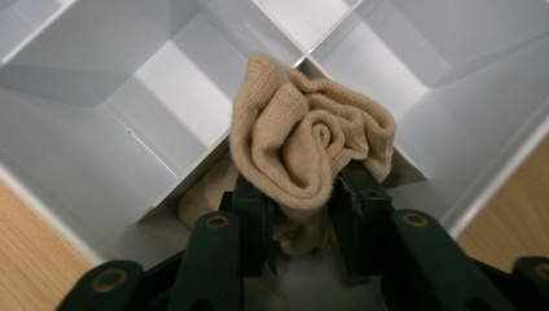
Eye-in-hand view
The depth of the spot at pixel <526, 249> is 156 mm.
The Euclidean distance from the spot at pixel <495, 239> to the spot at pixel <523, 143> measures 109 mm.
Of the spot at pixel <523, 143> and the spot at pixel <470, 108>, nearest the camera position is the spot at pixel <523, 143>.
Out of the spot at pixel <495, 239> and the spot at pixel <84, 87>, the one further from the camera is the spot at pixel <495, 239>.
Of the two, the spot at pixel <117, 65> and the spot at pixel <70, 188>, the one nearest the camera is the spot at pixel <70, 188>.
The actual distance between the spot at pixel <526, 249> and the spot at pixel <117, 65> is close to 233 mm.
